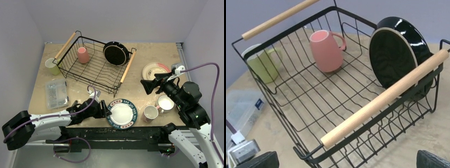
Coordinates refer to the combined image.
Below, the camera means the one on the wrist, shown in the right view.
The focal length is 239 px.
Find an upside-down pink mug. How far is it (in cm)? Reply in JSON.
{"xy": [325, 50], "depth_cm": 66.2}
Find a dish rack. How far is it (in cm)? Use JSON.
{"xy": [354, 86], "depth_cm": 67.0}
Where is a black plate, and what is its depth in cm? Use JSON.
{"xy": [394, 50], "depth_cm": 50.9}
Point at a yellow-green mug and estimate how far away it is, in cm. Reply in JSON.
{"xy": [263, 64], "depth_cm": 72.7}
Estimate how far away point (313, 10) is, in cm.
93.0
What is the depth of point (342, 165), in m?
0.519
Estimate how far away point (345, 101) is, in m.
0.635
